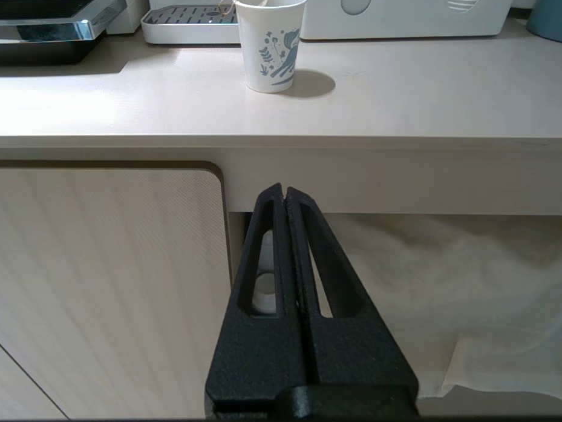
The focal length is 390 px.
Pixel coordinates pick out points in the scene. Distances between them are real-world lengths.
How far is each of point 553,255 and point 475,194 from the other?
1.179 feet

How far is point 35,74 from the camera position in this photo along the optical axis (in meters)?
0.47

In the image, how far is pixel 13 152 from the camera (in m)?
0.38

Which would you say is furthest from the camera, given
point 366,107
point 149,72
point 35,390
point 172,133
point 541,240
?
point 35,390

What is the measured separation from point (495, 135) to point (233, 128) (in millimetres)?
245

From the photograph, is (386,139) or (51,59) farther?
(51,59)

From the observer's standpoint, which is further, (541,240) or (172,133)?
(541,240)

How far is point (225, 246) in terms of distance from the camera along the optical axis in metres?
0.47

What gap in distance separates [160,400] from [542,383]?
713 mm

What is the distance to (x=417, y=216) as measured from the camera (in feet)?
2.32

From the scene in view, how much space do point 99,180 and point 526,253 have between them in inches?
26.08

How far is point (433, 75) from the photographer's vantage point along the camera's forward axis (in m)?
0.48

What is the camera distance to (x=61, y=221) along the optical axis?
0.44 metres

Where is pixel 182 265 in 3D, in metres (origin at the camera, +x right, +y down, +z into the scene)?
(-0.123, 0.068, 0.491)

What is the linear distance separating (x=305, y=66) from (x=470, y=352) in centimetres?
58.7

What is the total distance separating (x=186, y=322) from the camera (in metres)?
0.58

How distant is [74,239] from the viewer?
459 mm

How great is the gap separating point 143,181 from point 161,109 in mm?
78

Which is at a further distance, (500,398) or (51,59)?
(500,398)

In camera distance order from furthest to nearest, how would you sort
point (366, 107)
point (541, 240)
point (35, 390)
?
point (35, 390), point (541, 240), point (366, 107)

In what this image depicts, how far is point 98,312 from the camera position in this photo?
56.3 cm

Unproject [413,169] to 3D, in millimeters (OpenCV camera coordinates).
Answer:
(131, -41, 405)

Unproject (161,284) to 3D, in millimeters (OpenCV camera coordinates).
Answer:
(-160, 97, 518)
